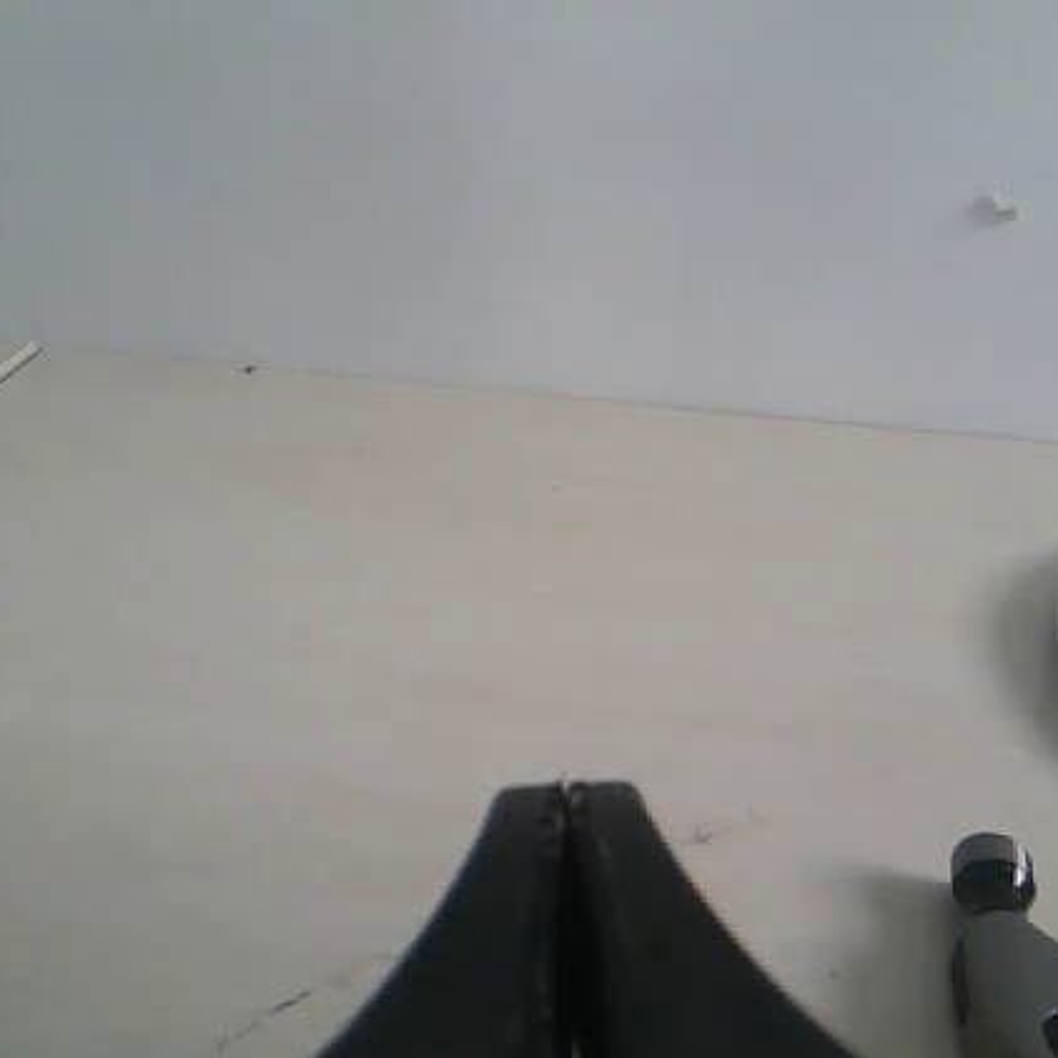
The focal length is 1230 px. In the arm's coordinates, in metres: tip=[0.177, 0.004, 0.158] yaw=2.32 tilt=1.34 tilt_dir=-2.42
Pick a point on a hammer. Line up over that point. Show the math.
Hammer: pixel (1044, 1014)
Going straight down, the gripper lands: below the picture
Offset right in the picture ≈ 0.140 m
Offset up in the picture ≈ 0.113 m
Picture right, in the arm's axes = (cos(yaw), sin(yaw)) = (cos(2.32), sin(2.32)) = (-0.681, 0.732)
Picture up, in the arm's axes = (-sin(yaw), cos(yaw)) = (-0.732, -0.681)
Move = offset right · picture right + offset up · picture up = 0.140 · (-0.681, 0.732) + 0.113 · (-0.732, -0.681) = (-0.178, 0.026) m
Target = tip + move = (0.177, 0.004) + (-0.178, 0.026) = (-0.001, 0.030) m
Length of the move = √((-0.178)² + 0.026²) = 0.180 m
Lined up already (within 0.02 m)? 0.180 ≥ 0.02, so no
